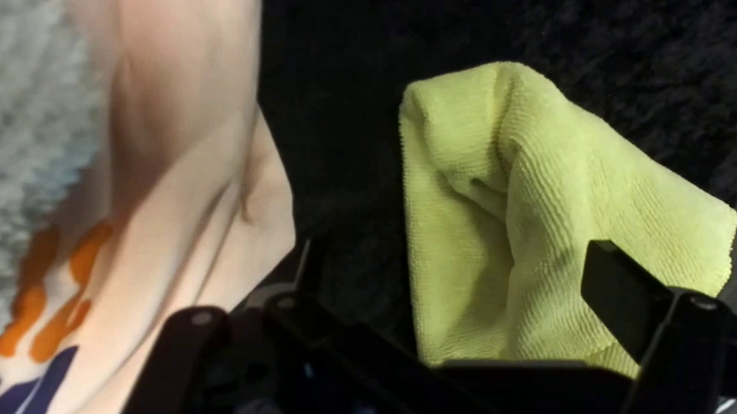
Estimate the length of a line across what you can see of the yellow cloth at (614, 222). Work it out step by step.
Physical span ≈ 15.1 cm
Endpoints: (405, 210), (736, 229)
Apparent span = √((736 - 405)² + (229 - 210)²) = 332 px
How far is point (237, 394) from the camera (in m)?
0.113
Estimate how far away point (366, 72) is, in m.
0.193
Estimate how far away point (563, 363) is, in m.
0.098
